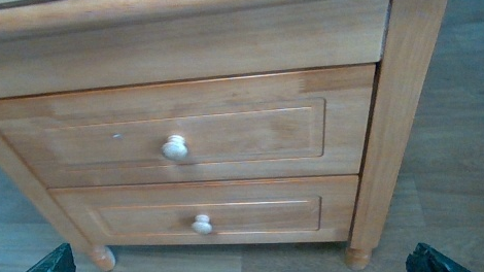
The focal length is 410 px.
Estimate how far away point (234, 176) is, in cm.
45.6
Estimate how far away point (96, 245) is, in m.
0.64
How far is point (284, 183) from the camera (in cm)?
45.6
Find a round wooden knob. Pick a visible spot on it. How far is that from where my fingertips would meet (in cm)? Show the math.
Where the fingertips would meet: pixel (232, 253), depth ≈ 10.0 cm
Round wooden knob: pixel (175, 150), depth ≈ 40.2 cm
Forward = object depth - fingertip depth = 40.2 - 10.0 = 30.2 cm
Right of the fingertips ≈ -3.2 cm
Down from the fingertips ≈ -3.3 cm
Total distance = sqrt(forward^2 + right^2 + down^2) = sqrt(30.2^2 + (-3.2)^2 + (-3.3)^2) = 30.5 cm
